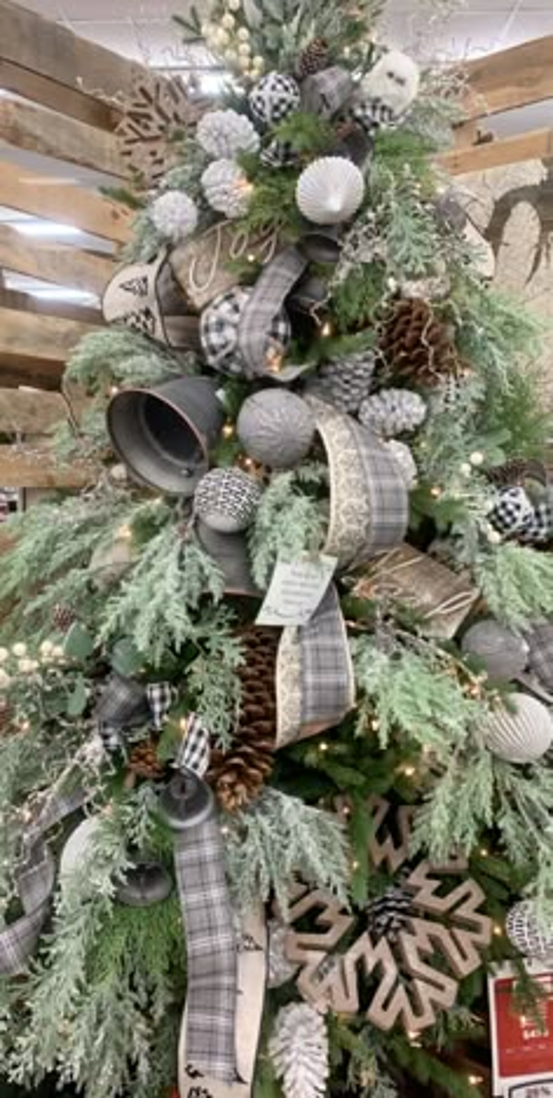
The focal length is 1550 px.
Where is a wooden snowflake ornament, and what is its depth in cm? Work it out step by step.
Location: (397, 961)
Endpoints: (312, 1005), (469, 879)
Apparent size = sqrt((469 - 312)^2 + (1005 - 879)^2) = 201 px
True size: about 26.8 cm
Depth = focal length * true size / apparent size = 1550 * 26.8 / 201 = 206.7 cm
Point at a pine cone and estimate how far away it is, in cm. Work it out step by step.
Location: (251, 726)
Endpoints: (235, 811), (268, 630)
Apparent size = sqrt((268 - 235)^2 + (811 - 630)^2) = 184 px
True size: about 23.5 cm
Depth = focal length * true size / apparent size = 1550 * 23.5 / 184 = 198.0 cm
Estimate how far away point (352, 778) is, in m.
2.013
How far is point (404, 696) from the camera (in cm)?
194.4
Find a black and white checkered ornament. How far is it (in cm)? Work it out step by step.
Location: (228, 331)
Endpoints: (200, 335), (289, 328)
Apparent size = sqrt((289 - 200)^2 + (335 - 328)^2) = 89 px
True size: about 11.9 cm
Depth = focal length * true size / apparent size = 1550 * 11.9 / 89 = 207.2 cm
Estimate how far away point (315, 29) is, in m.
2.149
